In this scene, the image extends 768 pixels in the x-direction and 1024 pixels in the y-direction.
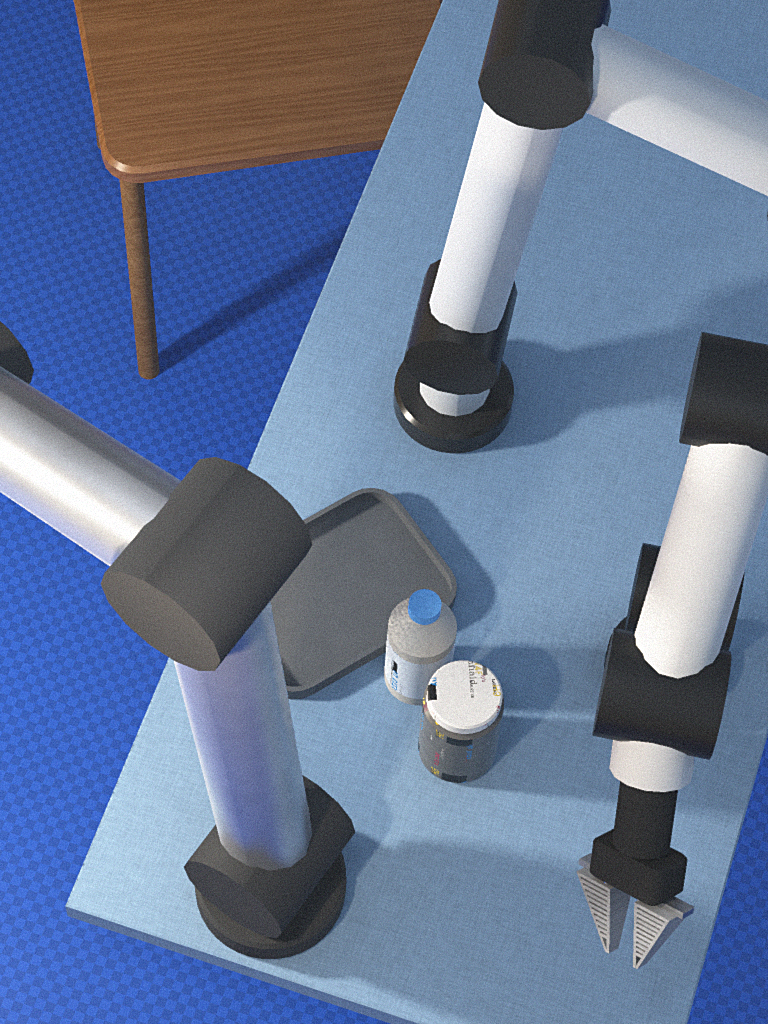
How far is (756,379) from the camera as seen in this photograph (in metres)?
1.853

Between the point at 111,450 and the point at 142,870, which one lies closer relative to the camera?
the point at 111,450

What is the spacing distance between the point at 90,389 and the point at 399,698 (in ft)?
3.399

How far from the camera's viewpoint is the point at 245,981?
2889mm

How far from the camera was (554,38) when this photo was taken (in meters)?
1.986

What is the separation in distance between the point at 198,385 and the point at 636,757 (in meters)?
1.438

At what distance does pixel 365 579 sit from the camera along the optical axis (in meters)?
2.442

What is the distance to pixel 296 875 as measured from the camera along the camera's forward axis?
84.91 inches

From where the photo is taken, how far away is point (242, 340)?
3.319 m

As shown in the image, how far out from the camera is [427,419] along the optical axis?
249.7 centimetres

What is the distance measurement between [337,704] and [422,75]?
2.524ft

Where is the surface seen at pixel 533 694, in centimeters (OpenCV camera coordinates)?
(14.4, 17.5, 239.1)

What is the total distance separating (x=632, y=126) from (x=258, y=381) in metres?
1.311

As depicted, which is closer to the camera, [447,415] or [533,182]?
[533,182]

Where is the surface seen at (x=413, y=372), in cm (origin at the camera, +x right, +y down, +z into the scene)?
(2.9, -13.5, 241.7)

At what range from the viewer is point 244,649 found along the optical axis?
71.96 inches

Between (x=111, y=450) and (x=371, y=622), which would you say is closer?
(x=111, y=450)
